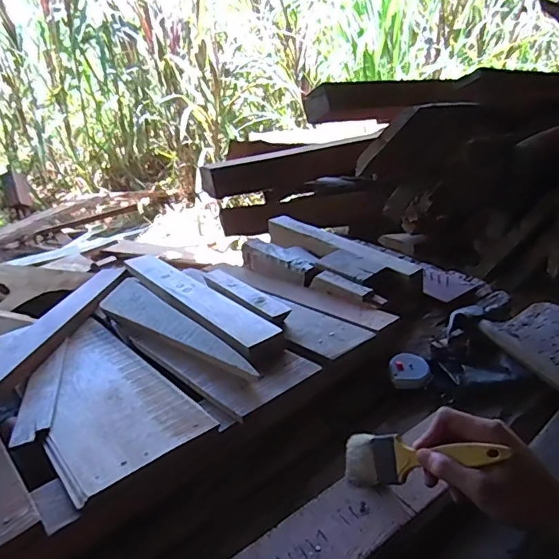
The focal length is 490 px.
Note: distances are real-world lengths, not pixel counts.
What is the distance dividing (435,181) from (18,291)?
1385 millimetres

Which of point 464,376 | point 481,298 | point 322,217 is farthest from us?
point 322,217

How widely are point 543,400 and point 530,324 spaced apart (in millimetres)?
189

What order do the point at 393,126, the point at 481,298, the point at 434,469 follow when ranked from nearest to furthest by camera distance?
the point at 434,469 → the point at 481,298 → the point at 393,126

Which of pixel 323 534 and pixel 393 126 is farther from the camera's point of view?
pixel 393 126

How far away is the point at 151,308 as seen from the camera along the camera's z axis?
769 millimetres

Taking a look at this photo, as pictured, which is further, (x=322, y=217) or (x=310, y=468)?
(x=322, y=217)

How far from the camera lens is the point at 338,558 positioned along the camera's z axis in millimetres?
432

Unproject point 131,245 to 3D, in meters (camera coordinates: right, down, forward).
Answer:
(-0.713, -0.166, 2.420)

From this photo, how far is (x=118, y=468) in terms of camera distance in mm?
498

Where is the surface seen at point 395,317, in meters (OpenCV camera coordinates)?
(0.177, 0.058, 0.730)

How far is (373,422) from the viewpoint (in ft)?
2.030

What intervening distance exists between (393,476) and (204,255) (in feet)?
6.895

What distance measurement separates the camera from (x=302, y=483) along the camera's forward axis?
57.5 cm

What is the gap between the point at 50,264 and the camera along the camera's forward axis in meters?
1.848

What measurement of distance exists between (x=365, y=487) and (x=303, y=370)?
0.167 metres

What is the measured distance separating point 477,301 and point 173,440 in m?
0.587

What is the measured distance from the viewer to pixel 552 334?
0.718 m

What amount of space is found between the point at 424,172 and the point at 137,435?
137.4cm

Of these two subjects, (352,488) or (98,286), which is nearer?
(352,488)

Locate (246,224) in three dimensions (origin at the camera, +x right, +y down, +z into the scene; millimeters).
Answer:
(-120, -207, 1852)

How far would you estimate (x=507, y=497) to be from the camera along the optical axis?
398mm

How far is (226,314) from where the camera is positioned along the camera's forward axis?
2.377 ft
